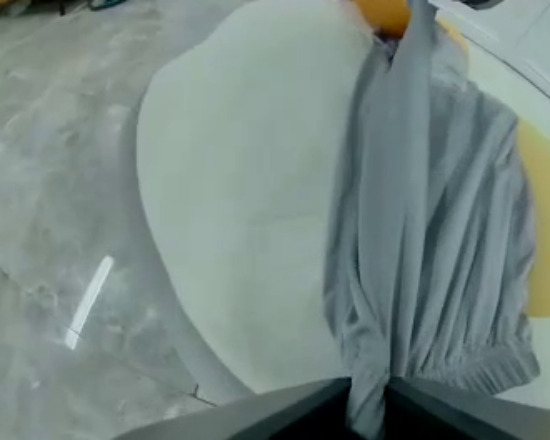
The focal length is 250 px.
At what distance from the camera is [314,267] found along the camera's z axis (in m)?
0.15

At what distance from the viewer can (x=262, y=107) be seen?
20.5 cm

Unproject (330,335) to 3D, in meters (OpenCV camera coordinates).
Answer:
(0.030, 0.070, 0.139)

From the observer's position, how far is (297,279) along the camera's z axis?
0.15 m

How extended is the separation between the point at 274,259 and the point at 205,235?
45 mm

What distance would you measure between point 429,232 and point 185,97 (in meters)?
0.22

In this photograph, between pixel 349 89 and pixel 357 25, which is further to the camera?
pixel 357 25

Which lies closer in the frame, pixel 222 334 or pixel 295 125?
pixel 222 334

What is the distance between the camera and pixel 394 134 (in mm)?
175

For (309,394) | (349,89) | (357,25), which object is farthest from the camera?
(357,25)

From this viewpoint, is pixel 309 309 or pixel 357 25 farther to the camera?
pixel 357 25

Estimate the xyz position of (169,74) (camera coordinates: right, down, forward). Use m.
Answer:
(-0.102, -0.130, 0.227)

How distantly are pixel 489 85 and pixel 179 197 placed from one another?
1.965 ft

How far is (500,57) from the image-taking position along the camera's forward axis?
46.3cm

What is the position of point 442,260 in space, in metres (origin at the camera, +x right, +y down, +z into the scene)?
(0.109, 0.026, 0.139)

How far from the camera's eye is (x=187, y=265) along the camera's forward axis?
0.16 metres

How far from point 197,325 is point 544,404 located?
11.18 inches

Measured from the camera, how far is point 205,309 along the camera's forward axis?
0.15 metres

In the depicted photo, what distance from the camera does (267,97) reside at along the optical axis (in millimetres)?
210

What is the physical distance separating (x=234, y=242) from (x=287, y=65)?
0.578 ft

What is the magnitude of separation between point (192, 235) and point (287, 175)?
0.239ft

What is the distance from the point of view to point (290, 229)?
6.46 inches

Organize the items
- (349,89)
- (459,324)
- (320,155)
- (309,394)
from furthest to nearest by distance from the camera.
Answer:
(349,89) > (320,155) > (459,324) > (309,394)
